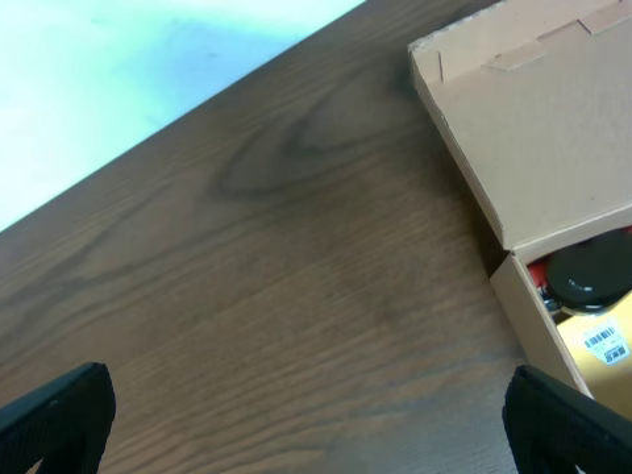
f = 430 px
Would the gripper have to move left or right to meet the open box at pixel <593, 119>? Right
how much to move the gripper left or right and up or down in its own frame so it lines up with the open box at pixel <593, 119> 17.3 centimeters to the right, then 2.4 centimeters up
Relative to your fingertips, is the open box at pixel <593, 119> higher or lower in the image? Higher
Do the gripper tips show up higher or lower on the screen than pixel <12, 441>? Higher
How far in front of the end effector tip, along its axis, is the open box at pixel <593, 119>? 18.9 centimeters
